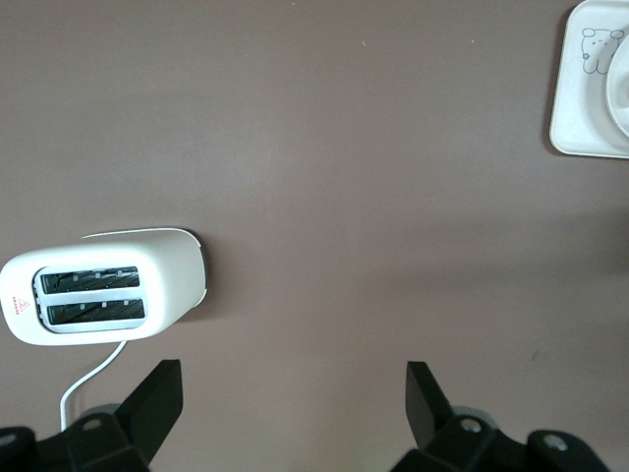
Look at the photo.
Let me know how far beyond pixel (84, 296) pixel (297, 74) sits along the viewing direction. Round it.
The gap is 9 cm.
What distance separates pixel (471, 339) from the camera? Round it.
Estimated at 63 cm.
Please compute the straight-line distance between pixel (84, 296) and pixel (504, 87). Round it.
Close to 67 cm.
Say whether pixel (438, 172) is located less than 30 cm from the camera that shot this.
No
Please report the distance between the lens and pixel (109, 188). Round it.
About 62 cm from the camera.
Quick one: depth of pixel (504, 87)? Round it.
I'd say 58 cm.
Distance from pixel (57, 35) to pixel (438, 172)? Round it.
Around 63 cm, point to point.
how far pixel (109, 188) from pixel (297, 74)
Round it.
Approximately 36 cm.
